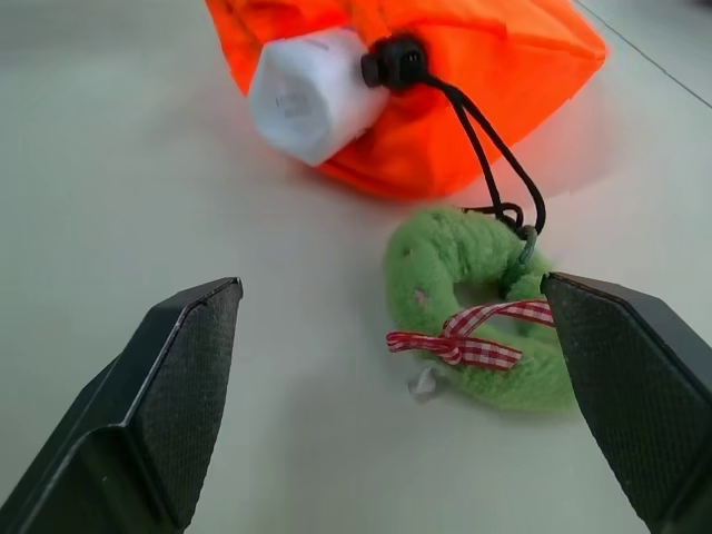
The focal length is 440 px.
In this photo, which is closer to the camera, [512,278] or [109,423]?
[109,423]

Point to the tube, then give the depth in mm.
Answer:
[305, 95], 145 mm

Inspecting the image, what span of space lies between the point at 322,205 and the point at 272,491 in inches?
4.09

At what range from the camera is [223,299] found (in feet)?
0.298

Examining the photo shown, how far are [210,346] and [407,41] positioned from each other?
0.380ft

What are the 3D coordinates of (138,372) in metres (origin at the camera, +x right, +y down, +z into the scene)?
(-0.030, 0.015, 0.063)

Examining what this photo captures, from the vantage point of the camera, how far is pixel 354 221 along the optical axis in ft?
0.550

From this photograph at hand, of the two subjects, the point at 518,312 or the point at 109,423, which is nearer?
the point at 109,423

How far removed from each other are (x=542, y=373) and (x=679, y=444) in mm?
59

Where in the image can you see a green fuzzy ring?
(478, 322)

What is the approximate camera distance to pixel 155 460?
0.200 feet

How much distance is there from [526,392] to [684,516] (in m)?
0.059

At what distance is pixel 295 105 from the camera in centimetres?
14.9

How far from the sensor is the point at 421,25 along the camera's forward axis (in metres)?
0.145

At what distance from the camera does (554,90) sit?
18.1 centimetres

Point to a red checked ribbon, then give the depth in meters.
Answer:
[467, 340], 0.123 meters

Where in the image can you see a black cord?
(497, 140)

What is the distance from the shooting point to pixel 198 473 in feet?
0.240

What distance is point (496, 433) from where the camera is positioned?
0.398 ft

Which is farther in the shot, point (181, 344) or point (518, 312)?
point (518, 312)

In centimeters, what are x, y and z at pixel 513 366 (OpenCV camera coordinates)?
(4.4, 2.8, 12.1)
